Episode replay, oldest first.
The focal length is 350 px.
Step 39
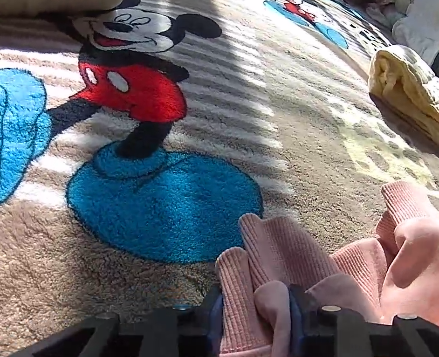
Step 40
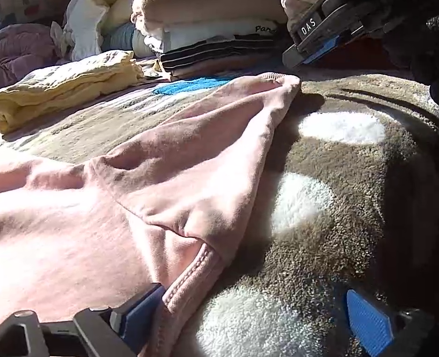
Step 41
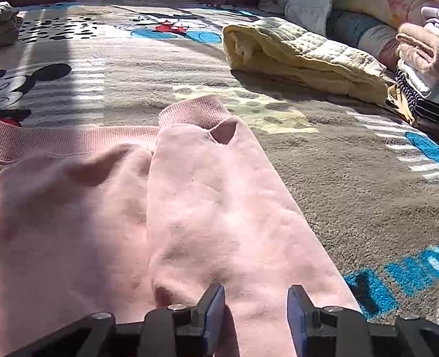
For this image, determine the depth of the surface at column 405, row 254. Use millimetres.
about 224 millimetres
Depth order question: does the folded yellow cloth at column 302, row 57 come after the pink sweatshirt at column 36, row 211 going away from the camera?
yes
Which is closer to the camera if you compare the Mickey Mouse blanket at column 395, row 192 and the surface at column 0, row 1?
the Mickey Mouse blanket at column 395, row 192
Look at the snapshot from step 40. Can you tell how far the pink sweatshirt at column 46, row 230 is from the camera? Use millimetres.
about 190 millimetres
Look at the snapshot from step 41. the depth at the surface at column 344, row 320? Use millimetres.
about 90 millimetres
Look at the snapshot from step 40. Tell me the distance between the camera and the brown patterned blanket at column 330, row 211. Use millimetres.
about 171 millimetres
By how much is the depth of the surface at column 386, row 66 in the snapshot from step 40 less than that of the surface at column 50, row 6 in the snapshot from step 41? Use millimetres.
535 millimetres
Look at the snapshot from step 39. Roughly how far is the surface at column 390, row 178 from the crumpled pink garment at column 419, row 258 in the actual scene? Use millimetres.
about 161 millimetres
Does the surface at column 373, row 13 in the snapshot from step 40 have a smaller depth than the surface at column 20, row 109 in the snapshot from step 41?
yes
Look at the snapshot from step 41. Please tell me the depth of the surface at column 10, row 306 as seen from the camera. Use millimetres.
about 143 millimetres
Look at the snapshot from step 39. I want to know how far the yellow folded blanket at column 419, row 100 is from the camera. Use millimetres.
about 438 millimetres
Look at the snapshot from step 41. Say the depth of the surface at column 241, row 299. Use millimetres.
about 156 millimetres
